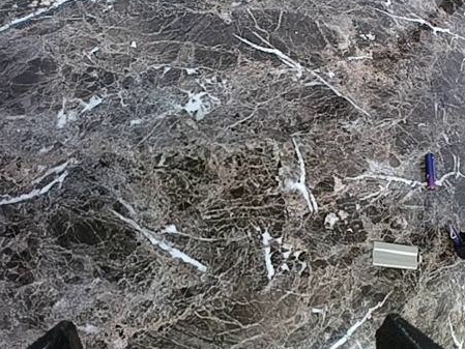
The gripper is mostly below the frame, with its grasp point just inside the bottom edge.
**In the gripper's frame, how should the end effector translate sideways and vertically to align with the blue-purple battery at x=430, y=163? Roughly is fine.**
right by 24 cm, down by 7 cm

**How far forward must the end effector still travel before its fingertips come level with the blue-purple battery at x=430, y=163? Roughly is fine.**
27 cm

